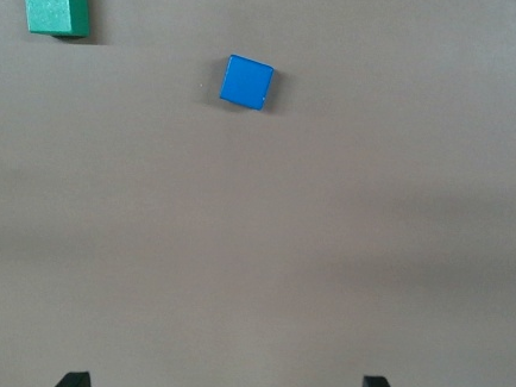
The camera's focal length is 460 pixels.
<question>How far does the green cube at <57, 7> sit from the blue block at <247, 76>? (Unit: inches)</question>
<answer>Approximately 8.5 inches</answer>
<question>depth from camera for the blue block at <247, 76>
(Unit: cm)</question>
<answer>Approximately 50.7 centimetres</answer>
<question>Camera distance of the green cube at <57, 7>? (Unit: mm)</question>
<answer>Approximately 490 millimetres</answer>
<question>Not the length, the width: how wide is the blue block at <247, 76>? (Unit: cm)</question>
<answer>Approximately 5.0 centimetres</answer>
